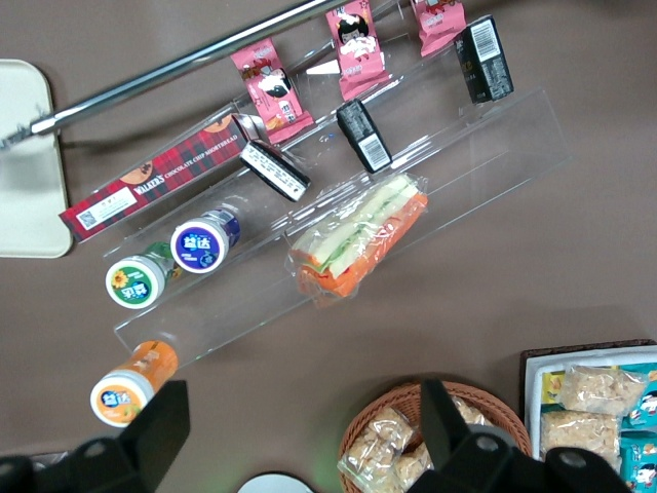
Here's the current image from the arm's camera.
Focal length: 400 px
- how far should the hand go to the side and up or down to be in front of the shelved sandwich near column 360, row 233
A. 3.2 centimeters right and 4.1 centimeters down B. 3.2 centimeters left and 4.1 centimeters down C. 3.2 centimeters right and 4.1 centimeters up D. 3.2 centimeters left and 4.1 centimeters up
- C
- How far does the hand have to reach forward to get level with the shelved sandwich near column 360, row 233?
A. 31.0 centimeters B. 18.9 centimeters
- B
